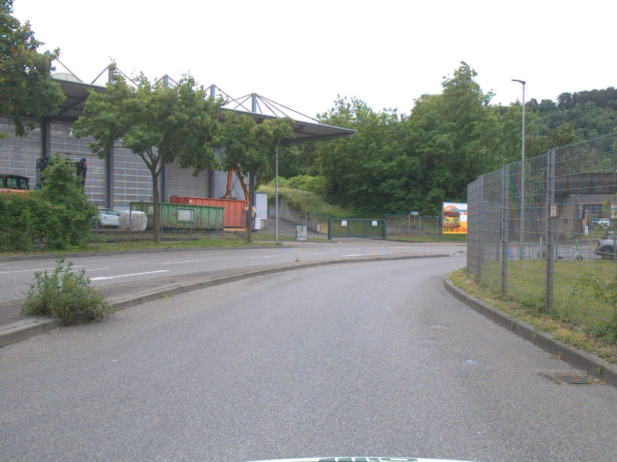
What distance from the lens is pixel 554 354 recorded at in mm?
7538

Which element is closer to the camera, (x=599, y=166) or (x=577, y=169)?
(x=599, y=166)

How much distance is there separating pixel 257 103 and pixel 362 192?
15878mm

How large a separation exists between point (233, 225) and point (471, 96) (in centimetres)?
2804

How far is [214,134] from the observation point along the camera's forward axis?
34130mm

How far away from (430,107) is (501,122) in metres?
8.41

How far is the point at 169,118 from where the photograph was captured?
1256 inches

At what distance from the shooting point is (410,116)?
227ft

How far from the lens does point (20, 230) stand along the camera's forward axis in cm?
2675

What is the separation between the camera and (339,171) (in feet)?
229

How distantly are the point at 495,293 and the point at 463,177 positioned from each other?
50100 millimetres

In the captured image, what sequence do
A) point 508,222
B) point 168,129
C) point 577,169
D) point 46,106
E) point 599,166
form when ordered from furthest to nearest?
point 168,129, point 46,106, point 508,222, point 577,169, point 599,166

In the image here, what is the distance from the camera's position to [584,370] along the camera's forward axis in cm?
676

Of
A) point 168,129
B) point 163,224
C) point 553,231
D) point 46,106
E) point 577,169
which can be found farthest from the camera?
point 163,224

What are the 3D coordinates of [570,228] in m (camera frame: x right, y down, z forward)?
(3.82, -0.04, 8.91)

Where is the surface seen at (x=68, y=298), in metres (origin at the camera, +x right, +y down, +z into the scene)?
(-3.34, 0.90, 8.84)

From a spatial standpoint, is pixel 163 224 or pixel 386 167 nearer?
pixel 163 224

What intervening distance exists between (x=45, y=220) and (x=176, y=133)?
8.96 meters

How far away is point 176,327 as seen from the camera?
917 centimetres

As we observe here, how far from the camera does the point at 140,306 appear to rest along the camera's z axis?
37.0 ft

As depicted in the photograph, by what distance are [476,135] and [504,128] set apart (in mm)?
2764

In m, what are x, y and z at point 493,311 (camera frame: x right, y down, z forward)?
(3.23, 1.34, 10.74)

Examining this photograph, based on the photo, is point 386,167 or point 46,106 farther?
point 386,167
